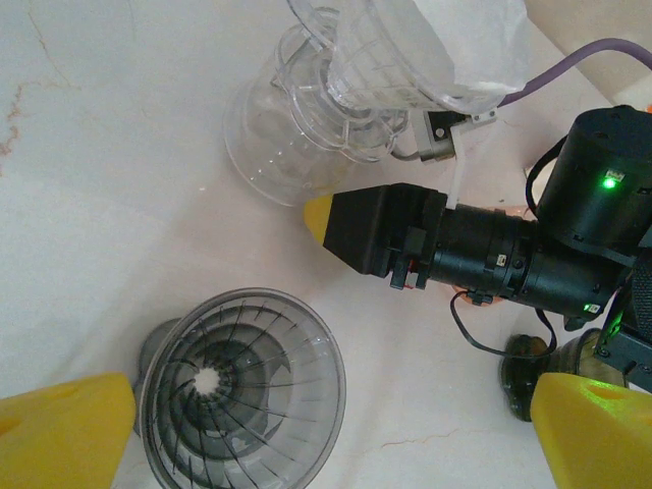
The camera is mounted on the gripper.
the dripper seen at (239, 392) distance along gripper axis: 4.7 inches.
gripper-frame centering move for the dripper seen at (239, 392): 2.3 inches to the left, 4.9 inches down.
